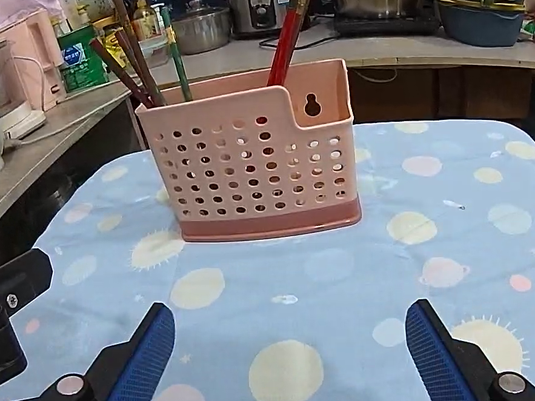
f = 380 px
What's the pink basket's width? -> 179 mm.
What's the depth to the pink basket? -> 321 mm.
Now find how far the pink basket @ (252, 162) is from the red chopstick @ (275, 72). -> 82 mm.
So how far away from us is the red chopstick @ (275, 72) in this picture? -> 311 mm.
